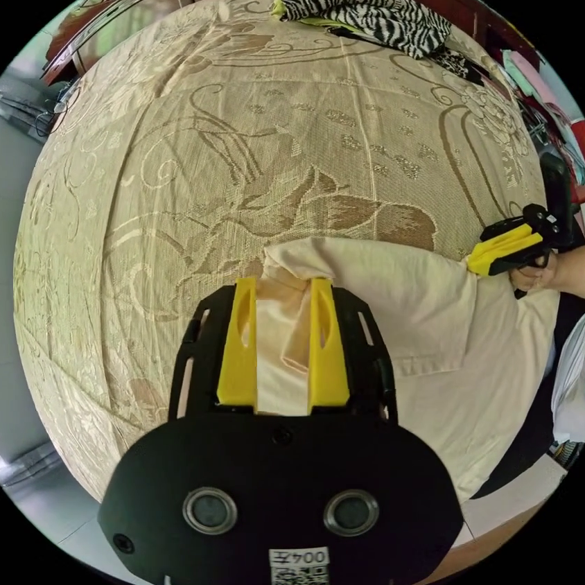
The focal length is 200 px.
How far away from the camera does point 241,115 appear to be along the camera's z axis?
0.360 metres

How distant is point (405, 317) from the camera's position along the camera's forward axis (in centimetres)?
35.2

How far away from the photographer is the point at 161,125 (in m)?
0.354

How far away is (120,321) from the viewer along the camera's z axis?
393 mm

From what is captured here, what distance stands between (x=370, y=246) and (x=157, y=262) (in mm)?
457

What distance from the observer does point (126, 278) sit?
38.8cm

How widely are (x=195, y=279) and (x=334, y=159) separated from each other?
0.397 meters

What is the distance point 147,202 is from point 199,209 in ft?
0.528

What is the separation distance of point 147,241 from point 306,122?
47.7cm

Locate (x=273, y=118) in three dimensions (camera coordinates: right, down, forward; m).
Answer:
(-0.041, -0.420, 0.360)

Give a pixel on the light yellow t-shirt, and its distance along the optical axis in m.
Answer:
(425, 333), 0.353 m

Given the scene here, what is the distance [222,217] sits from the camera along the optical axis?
37.8cm

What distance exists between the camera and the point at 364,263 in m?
0.339

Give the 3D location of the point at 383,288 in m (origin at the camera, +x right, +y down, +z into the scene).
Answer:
(0.169, -0.006, 0.342)

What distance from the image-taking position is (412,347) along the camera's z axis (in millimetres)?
356
